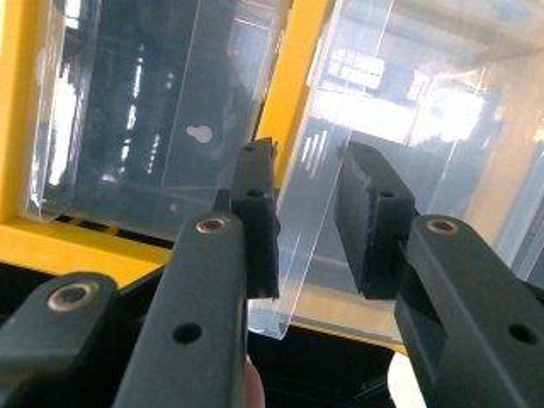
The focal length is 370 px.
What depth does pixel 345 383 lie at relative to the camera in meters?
1.283

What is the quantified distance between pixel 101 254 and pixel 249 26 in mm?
102

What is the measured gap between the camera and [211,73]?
14.2 cm

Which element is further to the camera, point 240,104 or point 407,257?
point 240,104

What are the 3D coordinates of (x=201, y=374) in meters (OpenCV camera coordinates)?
(-0.009, 0.022, 0.048)

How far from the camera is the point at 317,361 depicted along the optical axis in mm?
1255

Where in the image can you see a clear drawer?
(451, 128)

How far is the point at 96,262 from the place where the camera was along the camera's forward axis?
0.468 ft

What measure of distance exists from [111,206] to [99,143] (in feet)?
0.084

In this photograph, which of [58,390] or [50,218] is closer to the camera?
[58,390]

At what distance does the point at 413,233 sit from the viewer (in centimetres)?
8.0

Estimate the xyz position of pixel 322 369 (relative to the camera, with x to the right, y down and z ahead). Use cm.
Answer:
(17.4, 57.3, 126.6)

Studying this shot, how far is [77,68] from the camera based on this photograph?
0.136m

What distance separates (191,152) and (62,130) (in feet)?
0.157

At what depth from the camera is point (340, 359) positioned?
1257 mm

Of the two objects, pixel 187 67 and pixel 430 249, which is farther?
pixel 187 67

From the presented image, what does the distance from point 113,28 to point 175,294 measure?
11.7 cm

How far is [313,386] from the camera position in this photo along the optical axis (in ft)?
4.206
